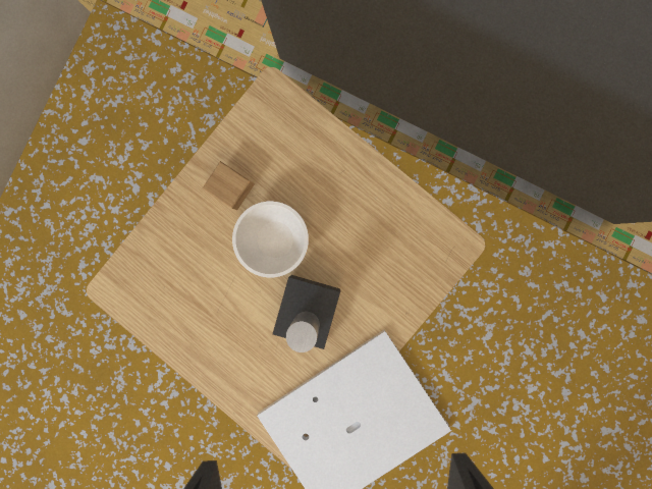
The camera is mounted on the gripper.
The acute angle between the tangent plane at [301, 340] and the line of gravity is 90 deg.
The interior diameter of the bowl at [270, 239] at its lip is 3 in.
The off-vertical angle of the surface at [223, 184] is 90 deg.
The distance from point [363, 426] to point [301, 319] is 7 in.
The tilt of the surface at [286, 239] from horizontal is 0 deg.
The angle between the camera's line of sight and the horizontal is 88 deg.
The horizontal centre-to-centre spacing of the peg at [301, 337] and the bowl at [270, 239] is 4 in.
